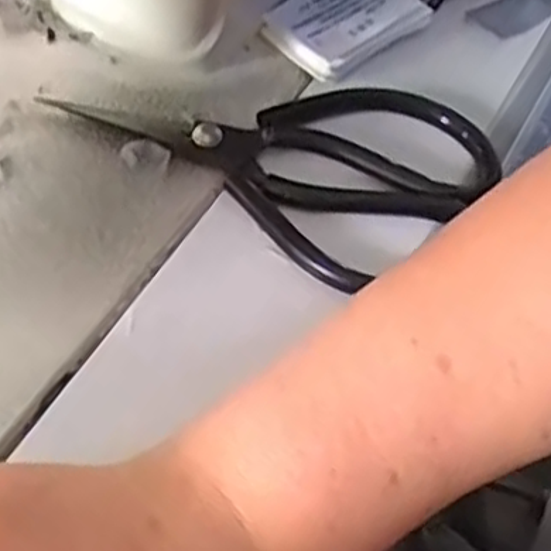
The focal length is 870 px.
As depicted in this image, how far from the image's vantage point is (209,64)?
38.2cm

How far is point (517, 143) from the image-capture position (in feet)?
1.303

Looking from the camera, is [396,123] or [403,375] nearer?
[403,375]

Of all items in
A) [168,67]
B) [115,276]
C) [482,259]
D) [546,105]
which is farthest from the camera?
[546,105]

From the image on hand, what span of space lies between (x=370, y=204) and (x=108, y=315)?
0.113 m

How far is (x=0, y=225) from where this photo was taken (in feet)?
1.073

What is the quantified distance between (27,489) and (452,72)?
275 mm

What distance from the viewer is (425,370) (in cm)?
23.9

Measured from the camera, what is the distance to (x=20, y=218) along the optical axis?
0.330 meters

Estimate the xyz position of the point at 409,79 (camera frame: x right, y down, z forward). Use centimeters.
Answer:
(6.0, -8.7, 39.0)

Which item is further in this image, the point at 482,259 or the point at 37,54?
the point at 37,54

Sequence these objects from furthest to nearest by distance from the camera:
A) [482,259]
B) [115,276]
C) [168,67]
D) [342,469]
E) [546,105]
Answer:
[546,105]
[168,67]
[115,276]
[482,259]
[342,469]

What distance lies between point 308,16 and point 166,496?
0.248 metres

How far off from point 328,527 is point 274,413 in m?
0.034

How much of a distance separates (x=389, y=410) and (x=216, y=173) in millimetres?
148

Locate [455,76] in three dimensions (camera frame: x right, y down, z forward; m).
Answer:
(0.082, -0.090, 0.398)

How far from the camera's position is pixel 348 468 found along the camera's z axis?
9.11 inches

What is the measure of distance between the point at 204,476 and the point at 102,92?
7.84 inches

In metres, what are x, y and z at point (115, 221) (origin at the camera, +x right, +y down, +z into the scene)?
(-0.063, -0.021, 0.339)

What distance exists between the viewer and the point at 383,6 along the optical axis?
40.3 centimetres

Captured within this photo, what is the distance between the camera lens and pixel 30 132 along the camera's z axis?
1.154 feet

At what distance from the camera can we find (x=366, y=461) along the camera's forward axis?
0.233m
